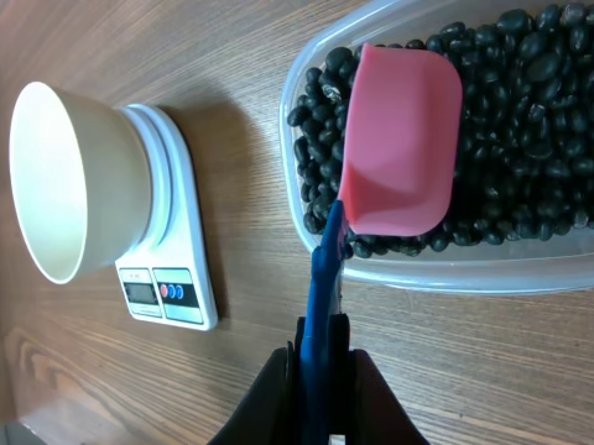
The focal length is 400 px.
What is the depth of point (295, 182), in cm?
19.8
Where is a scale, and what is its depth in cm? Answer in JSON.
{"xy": [162, 266], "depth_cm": 38.4}
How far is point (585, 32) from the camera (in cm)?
15.1
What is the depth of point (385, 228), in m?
0.139
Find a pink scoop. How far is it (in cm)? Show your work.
Location: (405, 106)
Endpoints: (391, 235), (411, 49)
Apparent size = √((411 - 391)² + (235 - 49)²) = 187 px
Real size ≈ 6.4 cm
Depth = focal length · real size / apparent size = 400 · 6.4 / 187 = 13.7 cm
